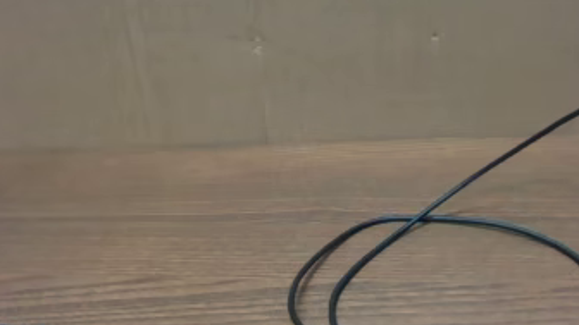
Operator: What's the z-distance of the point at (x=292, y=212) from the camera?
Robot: Approx. 51.7 centimetres.
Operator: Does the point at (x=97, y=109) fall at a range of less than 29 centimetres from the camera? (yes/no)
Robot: No.
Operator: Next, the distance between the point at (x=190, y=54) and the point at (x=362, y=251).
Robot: Approx. 32.5 centimetres.
